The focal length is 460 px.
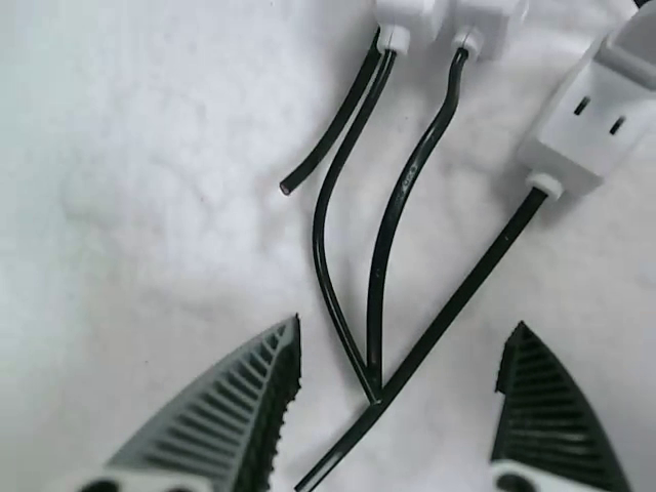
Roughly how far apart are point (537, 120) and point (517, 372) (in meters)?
0.076

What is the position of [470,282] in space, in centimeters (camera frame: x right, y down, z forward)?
(4.7, 1.3, 14.4)

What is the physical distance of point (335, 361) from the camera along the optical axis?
15.3 cm

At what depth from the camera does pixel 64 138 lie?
0.583 ft

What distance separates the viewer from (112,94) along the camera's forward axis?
17.6cm

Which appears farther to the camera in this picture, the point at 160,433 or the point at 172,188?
the point at 172,188

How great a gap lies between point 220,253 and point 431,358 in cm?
7.8

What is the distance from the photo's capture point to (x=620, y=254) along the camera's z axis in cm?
14.3

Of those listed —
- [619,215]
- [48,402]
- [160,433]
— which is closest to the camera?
[160,433]

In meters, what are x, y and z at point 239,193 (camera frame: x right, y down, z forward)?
(-0.028, -0.016, 0.164)

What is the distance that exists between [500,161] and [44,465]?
189mm

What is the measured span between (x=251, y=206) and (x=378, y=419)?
0.082 m

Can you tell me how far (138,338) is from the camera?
16.5 centimetres

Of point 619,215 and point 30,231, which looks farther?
point 30,231

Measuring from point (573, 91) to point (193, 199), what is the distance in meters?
0.124

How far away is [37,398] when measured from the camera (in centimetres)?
16.9

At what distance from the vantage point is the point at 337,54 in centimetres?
16.3

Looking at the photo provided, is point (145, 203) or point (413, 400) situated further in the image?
point (145, 203)

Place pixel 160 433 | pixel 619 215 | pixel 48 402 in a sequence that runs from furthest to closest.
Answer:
pixel 48 402
pixel 619 215
pixel 160 433

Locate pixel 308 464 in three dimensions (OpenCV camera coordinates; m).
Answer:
(-0.003, 0.073, 0.152)

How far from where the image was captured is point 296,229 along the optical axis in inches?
6.28

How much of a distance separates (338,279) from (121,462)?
0.088m

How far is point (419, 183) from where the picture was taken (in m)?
0.154
